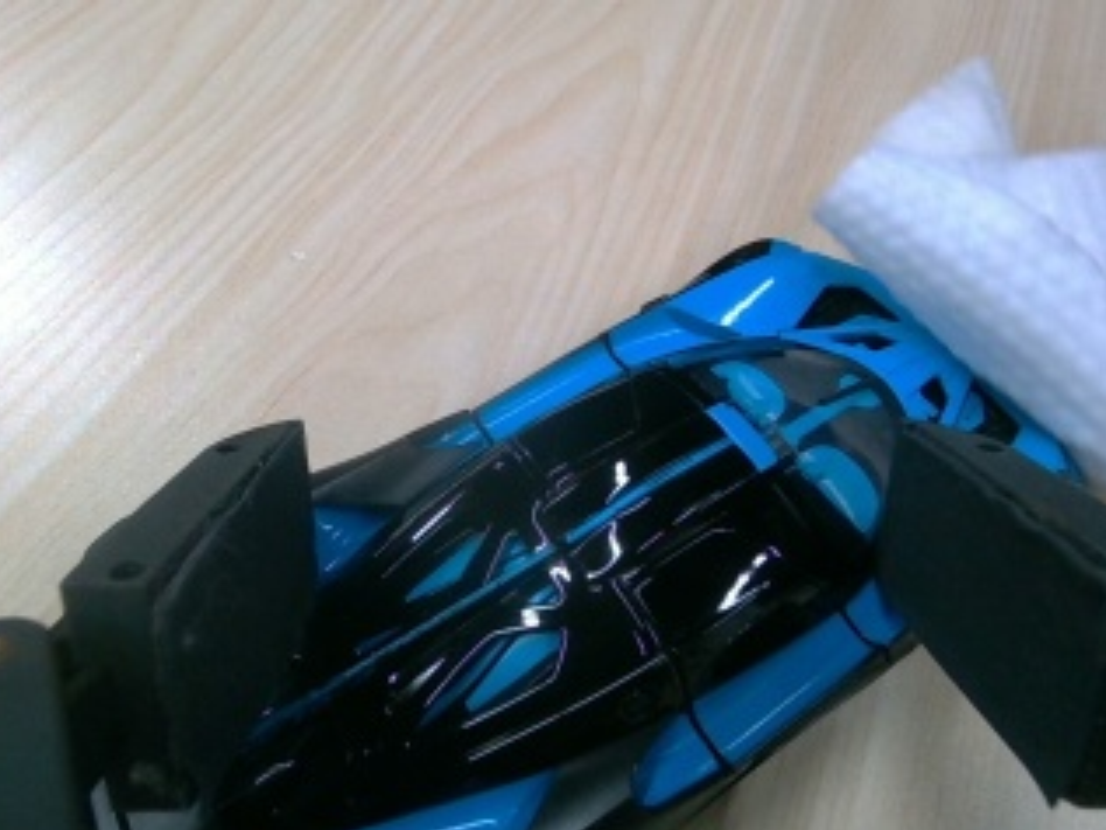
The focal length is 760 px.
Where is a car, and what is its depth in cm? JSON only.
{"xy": [603, 611], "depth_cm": 8.9}
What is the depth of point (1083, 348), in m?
0.105
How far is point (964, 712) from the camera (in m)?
0.114
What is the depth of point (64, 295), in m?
0.166
